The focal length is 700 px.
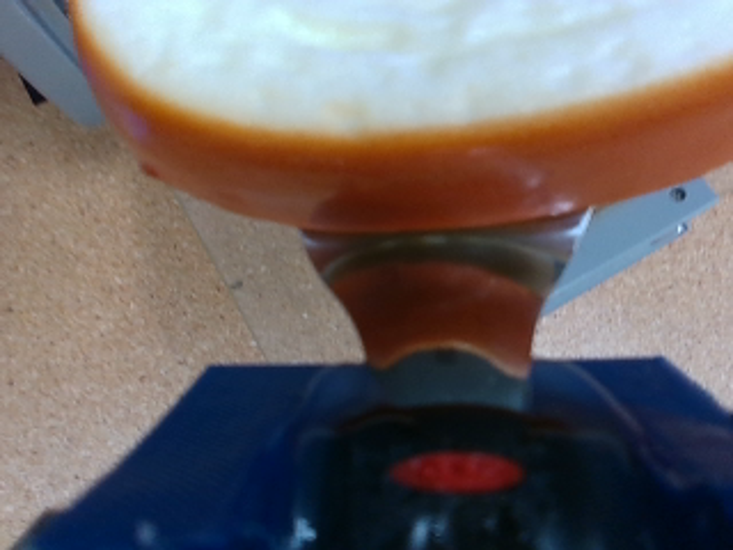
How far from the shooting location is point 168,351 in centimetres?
35.8

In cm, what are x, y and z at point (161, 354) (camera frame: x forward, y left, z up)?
(35.8, 11.0, -4.1)

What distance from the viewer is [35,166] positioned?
383 millimetres

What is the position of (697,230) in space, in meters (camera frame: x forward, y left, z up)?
(0.364, -0.165, 0.022)

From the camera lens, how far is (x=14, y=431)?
0.351 meters

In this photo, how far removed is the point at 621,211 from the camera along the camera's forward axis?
12.11 inches

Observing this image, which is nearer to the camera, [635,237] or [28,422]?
[635,237]

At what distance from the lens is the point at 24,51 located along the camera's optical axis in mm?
256

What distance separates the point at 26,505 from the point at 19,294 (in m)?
0.106

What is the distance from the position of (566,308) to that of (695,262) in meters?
0.070

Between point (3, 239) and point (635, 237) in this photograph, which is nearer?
point (635, 237)

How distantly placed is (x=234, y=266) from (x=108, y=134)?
10.4 cm

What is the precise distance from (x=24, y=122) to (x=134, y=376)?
0.157 meters

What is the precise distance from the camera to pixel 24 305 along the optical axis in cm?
36.6

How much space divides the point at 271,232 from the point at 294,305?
41 mm

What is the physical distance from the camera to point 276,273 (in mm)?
365

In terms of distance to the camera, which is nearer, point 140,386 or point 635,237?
point 635,237

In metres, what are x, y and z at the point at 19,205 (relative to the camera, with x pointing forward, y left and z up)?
(0.378, 0.192, 0.037)

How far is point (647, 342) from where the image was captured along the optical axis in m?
0.352

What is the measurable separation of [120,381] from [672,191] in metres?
0.278

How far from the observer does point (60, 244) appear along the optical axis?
37.3 centimetres
